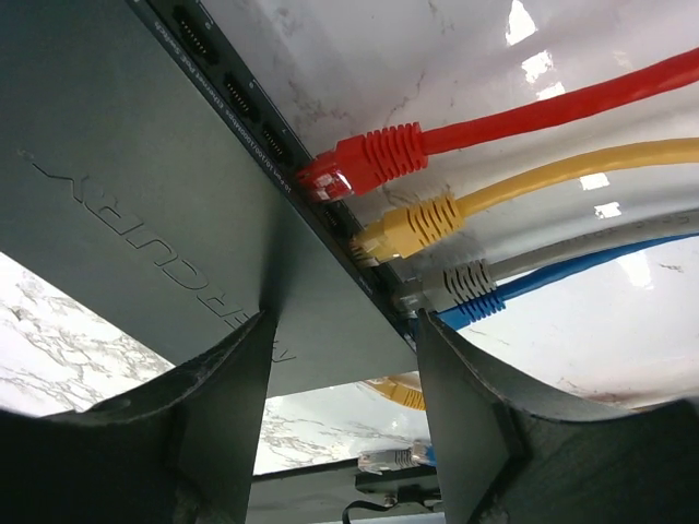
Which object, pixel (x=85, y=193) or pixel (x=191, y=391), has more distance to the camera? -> pixel (x=85, y=193)
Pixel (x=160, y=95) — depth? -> About 9.3 centimetres.
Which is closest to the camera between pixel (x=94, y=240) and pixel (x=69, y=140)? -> Pixel (x=69, y=140), it seems.
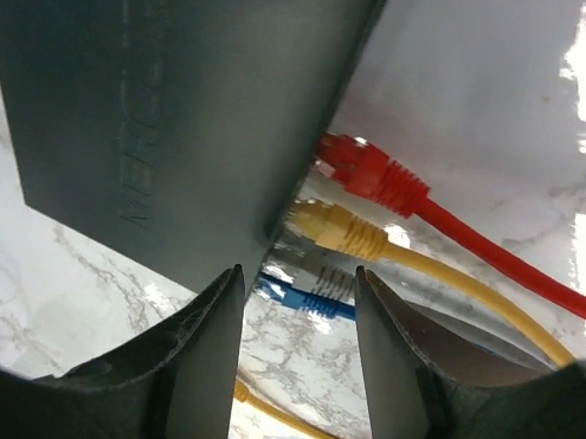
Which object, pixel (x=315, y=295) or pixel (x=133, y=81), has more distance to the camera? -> pixel (x=315, y=295)
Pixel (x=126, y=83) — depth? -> About 12.7 centimetres.
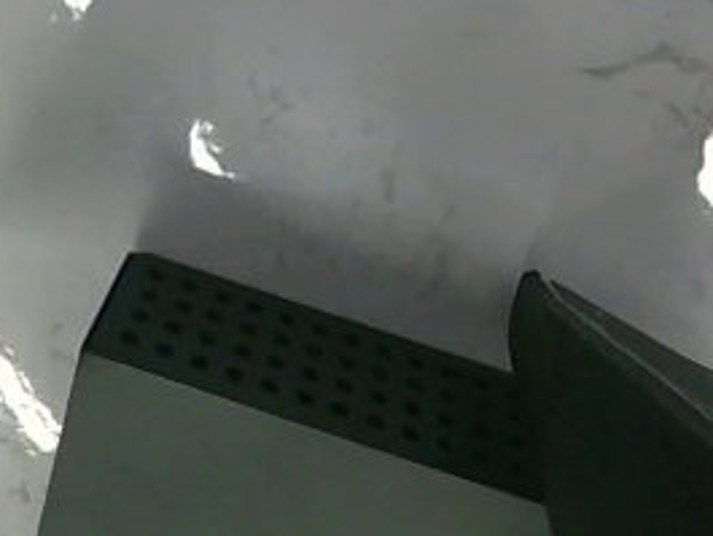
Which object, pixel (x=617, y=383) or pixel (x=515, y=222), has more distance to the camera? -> pixel (x=515, y=222)
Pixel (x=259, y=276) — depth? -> About 16.0 centimetres.
